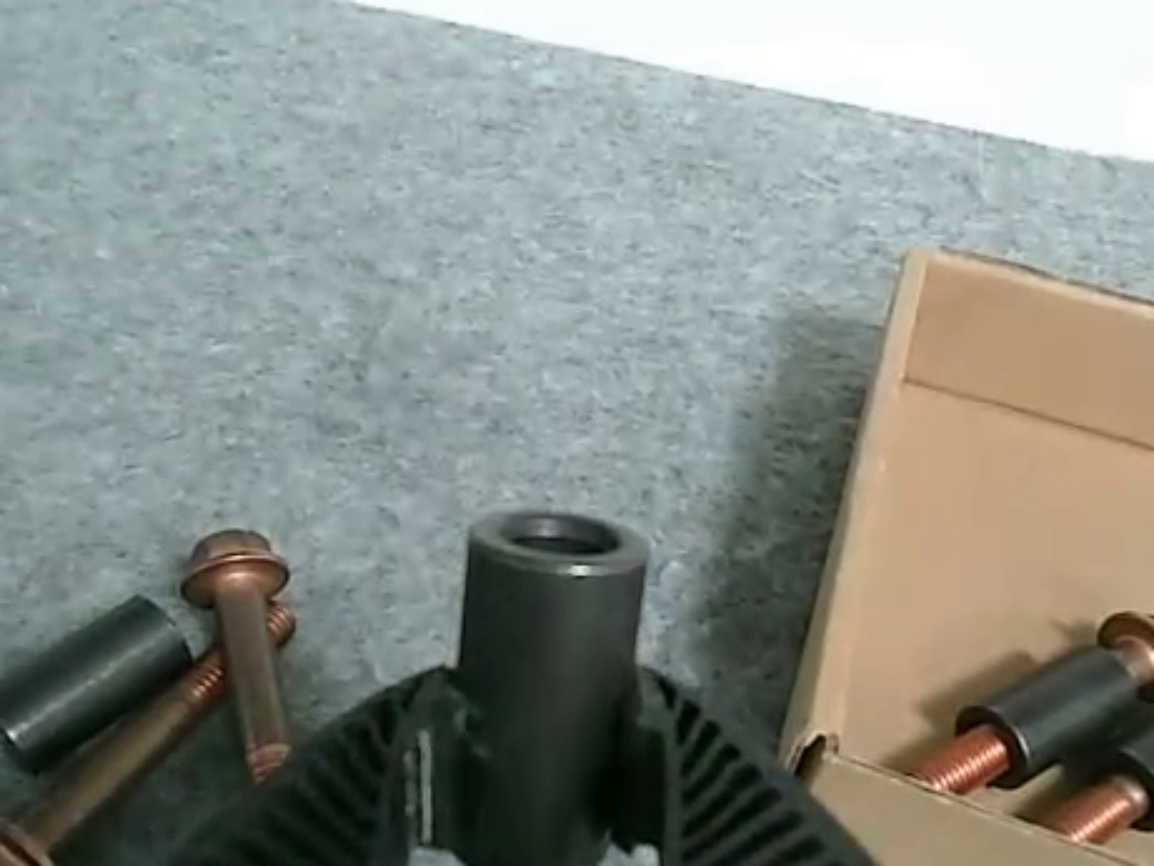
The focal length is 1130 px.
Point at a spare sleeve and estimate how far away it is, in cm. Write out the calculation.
Pixel: (83, 679)
Edge pixels: (58, 642), (114, 719)
Apparent span = sqrt((114 - 58)^2 + (719 - 642)^2) = 95 px
Real span ≈ 1.8 cm
Depth = focal length * real span / apparent span = 1130 * 1.8 / 95 = 21.4 cm
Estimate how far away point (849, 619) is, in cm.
19.7
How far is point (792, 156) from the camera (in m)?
0.389
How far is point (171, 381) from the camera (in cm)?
27.6
